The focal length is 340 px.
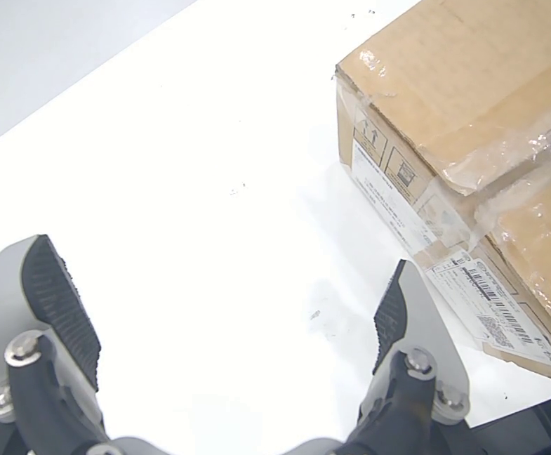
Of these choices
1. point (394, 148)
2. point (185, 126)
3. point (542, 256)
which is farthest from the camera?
point (185, 126)

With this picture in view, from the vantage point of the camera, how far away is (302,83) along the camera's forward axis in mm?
411

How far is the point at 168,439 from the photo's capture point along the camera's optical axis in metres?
0.356

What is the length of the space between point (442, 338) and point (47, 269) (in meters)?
0.112

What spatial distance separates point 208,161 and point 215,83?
104 millimetres

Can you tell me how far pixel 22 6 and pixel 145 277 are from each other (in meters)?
1.778

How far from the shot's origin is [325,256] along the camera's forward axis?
0.370 m

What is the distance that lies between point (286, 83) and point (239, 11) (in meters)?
0.128

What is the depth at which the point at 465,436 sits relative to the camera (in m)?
0.079

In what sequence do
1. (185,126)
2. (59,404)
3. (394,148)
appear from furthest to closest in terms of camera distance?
(185,126) > (394,148) > (59,404)

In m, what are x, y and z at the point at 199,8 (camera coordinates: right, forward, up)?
(-0.103, 0.455, 0.302)

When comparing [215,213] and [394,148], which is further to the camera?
[215,213]

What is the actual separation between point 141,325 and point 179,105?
0.288 meters

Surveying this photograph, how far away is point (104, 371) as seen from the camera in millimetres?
383

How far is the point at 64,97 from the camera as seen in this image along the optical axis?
1.546 feet

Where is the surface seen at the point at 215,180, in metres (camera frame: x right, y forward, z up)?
(-0.073, 0.407, 0.058)

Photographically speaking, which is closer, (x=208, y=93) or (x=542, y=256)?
(x=542, y=256)

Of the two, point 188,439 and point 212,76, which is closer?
point 188,439

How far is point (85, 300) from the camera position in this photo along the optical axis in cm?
40.5

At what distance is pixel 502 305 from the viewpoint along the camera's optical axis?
0.715 feet

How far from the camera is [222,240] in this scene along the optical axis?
0.391 metres

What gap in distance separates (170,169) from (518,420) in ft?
2.470

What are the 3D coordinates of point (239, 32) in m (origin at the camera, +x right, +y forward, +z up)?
(-0.046, 0.438, 0.252)
